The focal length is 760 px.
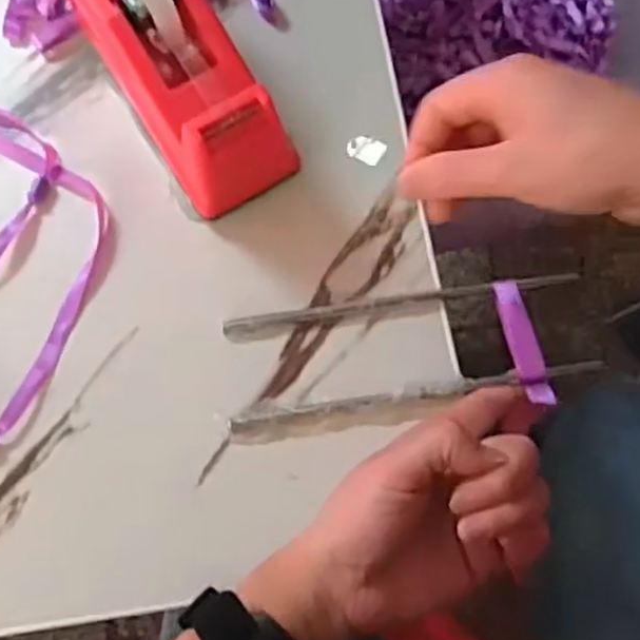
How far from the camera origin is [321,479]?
0.362 metres

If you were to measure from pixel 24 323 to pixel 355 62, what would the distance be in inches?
9.25

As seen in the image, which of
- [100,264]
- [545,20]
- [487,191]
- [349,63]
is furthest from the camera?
[545,20]

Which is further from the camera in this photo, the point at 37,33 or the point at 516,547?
the point at 37,33

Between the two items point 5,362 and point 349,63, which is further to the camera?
point 349,63

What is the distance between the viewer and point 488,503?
0.309 metres

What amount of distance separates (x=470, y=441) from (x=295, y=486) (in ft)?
0.310

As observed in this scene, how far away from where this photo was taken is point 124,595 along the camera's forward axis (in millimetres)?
342

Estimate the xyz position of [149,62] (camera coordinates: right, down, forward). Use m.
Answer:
(-0.084, -0.127, 0.375)

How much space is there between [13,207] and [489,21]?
0.583 metres

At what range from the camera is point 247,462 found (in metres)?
0.365

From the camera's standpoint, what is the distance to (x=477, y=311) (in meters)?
1.156

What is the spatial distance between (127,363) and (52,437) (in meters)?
0.050

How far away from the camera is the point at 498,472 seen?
0.309 m

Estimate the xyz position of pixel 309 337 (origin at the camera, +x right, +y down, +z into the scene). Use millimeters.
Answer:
(-5, 9, 385)

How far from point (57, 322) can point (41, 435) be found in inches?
2.30

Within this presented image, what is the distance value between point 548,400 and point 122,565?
0.215m

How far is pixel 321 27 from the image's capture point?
1.484 ft

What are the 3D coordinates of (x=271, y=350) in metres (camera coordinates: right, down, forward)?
(-0.024, 0.015, 0.383)

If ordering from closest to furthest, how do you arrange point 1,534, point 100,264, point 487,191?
point 487,191, point 1,534, point 100,264

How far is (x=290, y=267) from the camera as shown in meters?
0.399

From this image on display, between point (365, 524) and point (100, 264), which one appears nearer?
point (365, 524)

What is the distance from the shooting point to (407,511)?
0.308m
